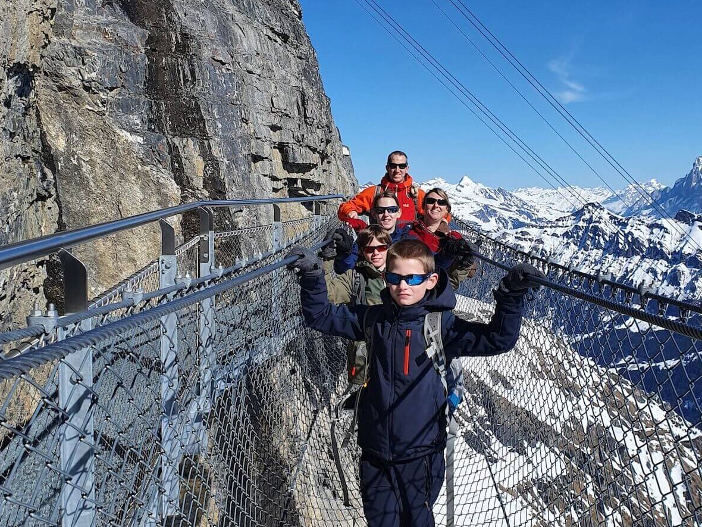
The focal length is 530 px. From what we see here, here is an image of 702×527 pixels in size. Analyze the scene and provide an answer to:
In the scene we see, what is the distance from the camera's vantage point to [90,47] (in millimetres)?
12245

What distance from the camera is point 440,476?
8.46ft

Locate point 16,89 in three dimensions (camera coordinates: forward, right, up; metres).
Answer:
(9.71, -5.96, 3.12)

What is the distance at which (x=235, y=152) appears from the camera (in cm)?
1440

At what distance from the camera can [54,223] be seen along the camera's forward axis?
11.8 m

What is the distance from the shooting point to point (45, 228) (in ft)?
37.1

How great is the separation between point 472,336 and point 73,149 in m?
11.7

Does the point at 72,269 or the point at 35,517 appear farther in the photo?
the point at 72,269

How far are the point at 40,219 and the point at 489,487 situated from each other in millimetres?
10371

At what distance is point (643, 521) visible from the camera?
269 centimetres

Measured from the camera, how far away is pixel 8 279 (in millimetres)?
8690

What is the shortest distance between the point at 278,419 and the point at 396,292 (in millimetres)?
2478

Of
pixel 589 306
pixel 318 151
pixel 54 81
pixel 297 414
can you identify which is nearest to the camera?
pixel 589 306

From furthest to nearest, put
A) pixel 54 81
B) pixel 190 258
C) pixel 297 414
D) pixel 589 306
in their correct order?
pixel 54 81, pixel 190 258, pixel 297 414, pixel 589 306

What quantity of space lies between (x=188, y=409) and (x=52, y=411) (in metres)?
0.74

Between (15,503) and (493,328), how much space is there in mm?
1910

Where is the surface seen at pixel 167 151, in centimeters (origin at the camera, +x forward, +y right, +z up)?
(1304, -444, 271)

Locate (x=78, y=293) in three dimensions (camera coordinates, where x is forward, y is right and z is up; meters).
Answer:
(1.89, -0.95, -0.11)

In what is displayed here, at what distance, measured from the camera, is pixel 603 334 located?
329 cm

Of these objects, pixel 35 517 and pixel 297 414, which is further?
pixel 297 414

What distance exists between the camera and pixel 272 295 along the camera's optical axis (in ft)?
14.4

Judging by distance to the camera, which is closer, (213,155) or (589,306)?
(589,306)

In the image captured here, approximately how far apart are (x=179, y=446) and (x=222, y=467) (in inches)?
22.5
